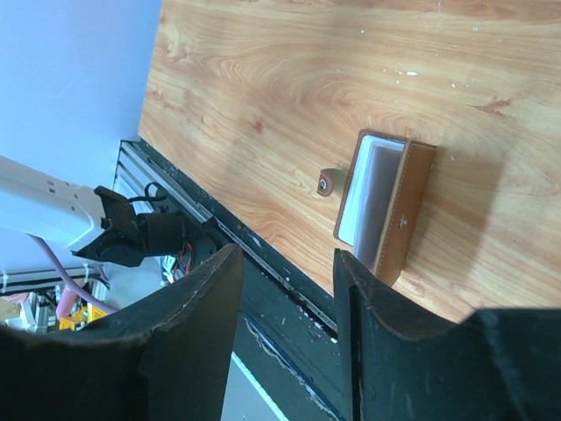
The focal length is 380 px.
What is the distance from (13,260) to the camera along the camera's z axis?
0.756 m

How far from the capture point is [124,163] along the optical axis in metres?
0.762

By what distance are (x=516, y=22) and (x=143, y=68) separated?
658 mm

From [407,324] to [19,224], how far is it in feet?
1.410

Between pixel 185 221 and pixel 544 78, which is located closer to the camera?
pixel 544 78

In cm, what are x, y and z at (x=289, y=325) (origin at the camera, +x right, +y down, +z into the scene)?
(1.0, 12.4, 40.6)

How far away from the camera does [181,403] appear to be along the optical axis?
0.256ft

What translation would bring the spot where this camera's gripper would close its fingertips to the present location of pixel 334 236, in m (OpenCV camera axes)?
(0.049, 0.007, 0.203)

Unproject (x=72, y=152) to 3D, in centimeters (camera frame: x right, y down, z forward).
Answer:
(-39.2, -11.0, 72.7)

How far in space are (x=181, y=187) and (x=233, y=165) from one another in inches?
5.87

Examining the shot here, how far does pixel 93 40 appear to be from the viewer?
65.9cm

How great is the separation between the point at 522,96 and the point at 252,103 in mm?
294

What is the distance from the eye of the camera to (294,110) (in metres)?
0.400

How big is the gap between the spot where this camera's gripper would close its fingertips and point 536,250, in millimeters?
182

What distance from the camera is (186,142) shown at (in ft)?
1.898

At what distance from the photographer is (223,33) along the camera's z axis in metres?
0.501

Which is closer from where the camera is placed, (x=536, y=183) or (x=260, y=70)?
(x=536, y=183)

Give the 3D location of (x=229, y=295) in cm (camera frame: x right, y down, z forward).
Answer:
(-1.7, 2.8, 12.5)

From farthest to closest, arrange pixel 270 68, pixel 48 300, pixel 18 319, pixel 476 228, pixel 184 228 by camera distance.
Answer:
pixel 18 319
pixel 48 300
pixel 184 228
pixel 270 68
pixel 476 228

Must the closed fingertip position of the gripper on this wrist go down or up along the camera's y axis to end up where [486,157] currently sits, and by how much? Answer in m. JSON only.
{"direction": "up", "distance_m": 0.054}

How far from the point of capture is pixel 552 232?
0.225m

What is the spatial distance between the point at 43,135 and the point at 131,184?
168 mm

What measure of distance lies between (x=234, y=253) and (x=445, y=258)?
0.656 feet

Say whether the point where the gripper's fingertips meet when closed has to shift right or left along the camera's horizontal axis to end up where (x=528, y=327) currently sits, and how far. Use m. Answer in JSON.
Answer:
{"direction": "right", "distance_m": 0.019}

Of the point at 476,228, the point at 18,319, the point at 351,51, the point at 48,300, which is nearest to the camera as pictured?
the point at 476,228

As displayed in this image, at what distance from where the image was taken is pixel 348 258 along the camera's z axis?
0.417ft
